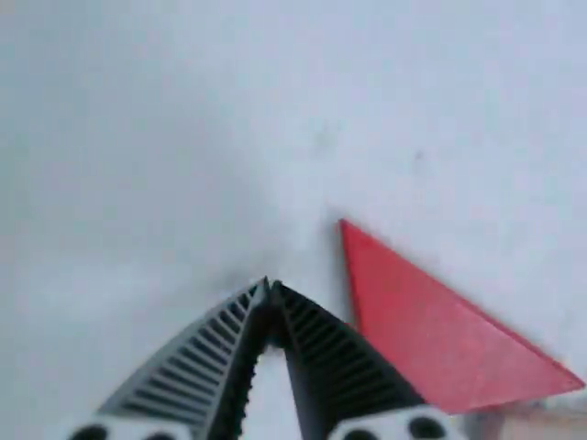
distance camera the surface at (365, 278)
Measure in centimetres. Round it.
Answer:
12 cm
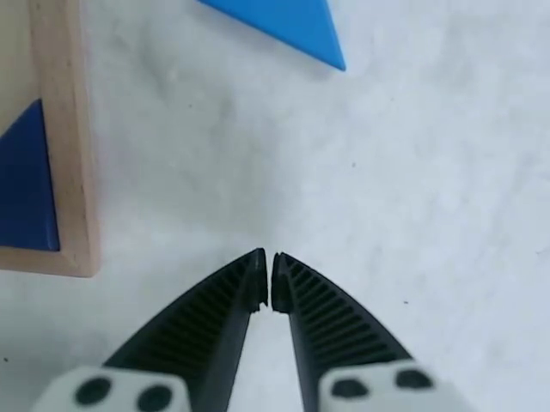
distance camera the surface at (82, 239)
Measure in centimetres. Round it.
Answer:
13 cm
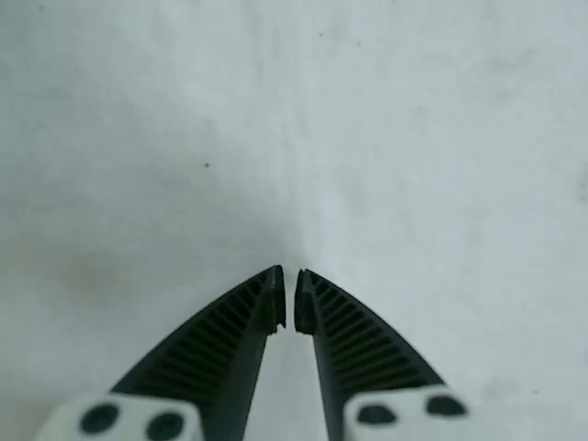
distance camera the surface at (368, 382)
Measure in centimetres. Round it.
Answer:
8 cm
